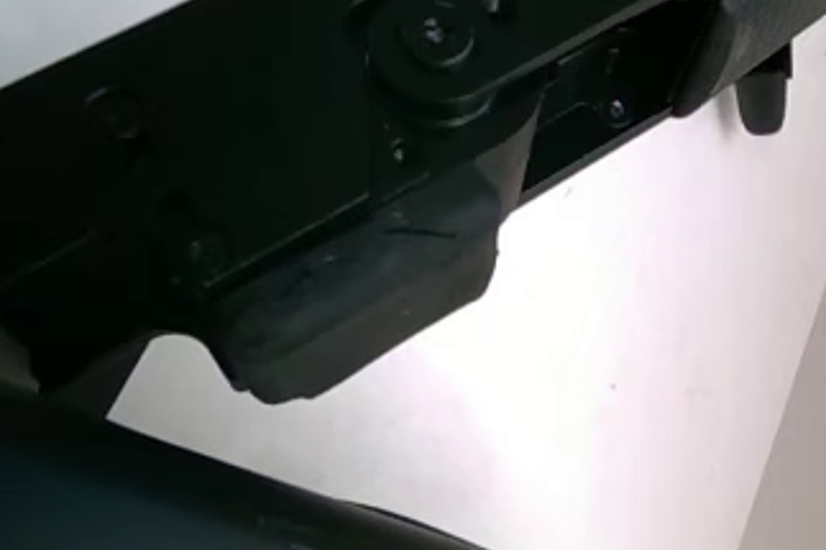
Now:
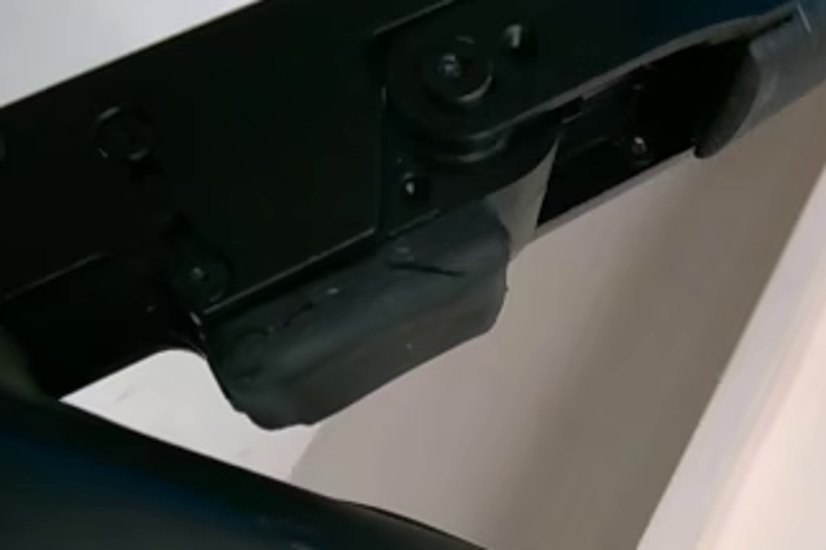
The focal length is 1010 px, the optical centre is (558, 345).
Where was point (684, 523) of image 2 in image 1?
out of view
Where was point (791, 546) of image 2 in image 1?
out of view
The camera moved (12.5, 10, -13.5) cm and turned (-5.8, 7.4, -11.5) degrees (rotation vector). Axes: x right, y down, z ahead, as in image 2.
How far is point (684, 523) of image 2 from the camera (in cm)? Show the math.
Match in image 1: out of view, so can't triangulate
Estimated depth ~ 79.6 cm
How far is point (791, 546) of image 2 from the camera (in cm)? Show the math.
Match in image 1: out of view, so can't triangulate
Estimated depth ~ 89.9 cm
